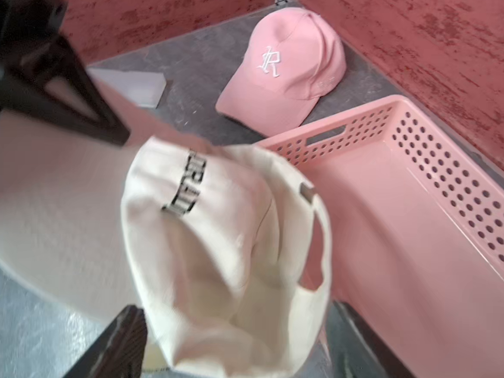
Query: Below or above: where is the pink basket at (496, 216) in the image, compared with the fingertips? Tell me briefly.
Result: The pink basket at (496, 216) appears above the fingertips in the image.
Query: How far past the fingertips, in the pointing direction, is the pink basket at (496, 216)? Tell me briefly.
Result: 21.2 centimetres ahead.
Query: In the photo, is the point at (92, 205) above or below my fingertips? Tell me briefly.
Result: The point at (92, 205) appears above the fingertips in the photo.
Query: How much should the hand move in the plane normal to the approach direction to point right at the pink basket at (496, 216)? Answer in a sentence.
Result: It's 30.4 centimetres to the right and 12.2 centimetres down in the gripper's frame.
